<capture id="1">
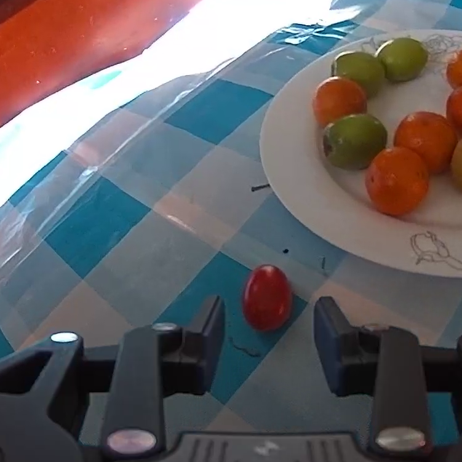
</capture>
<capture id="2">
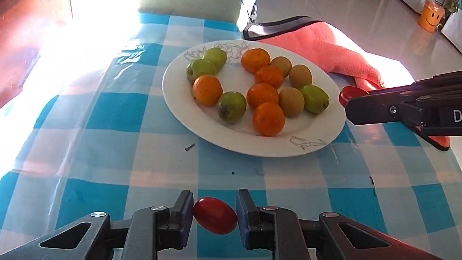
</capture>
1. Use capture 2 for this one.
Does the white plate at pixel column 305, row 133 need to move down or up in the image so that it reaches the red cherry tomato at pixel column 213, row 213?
Down
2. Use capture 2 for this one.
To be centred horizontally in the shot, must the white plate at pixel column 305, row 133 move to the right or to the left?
Left
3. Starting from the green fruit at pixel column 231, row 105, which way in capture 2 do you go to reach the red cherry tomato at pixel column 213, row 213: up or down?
Down
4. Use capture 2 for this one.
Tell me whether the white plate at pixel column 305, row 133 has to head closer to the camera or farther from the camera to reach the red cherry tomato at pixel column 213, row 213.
Closer
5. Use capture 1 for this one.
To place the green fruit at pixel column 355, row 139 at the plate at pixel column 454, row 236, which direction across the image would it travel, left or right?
Right
